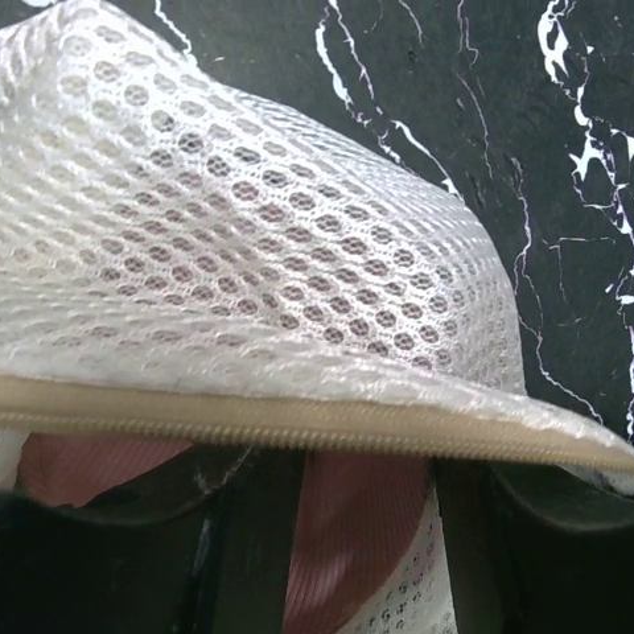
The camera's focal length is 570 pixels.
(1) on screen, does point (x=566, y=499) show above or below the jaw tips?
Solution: Below
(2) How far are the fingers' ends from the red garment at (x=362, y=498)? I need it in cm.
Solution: Roughly 3.1 centimeters
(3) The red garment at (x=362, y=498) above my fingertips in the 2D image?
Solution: No
